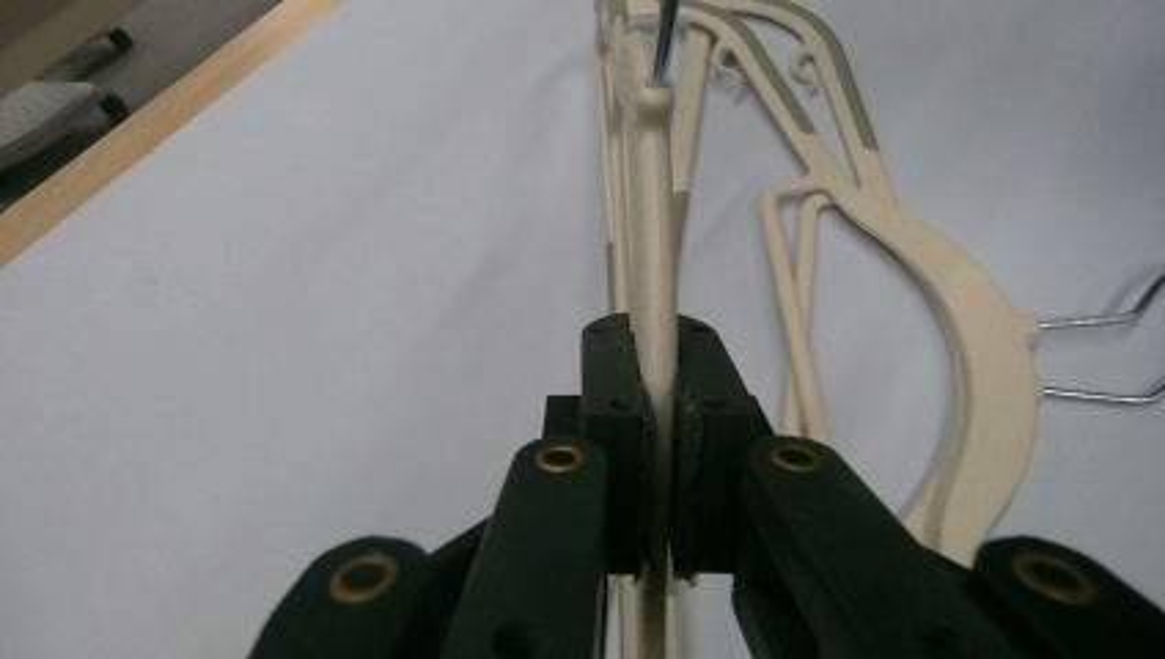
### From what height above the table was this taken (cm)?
19.6 cm

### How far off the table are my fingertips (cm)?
9.4 cm

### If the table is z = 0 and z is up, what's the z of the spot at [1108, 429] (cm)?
0.0 cm

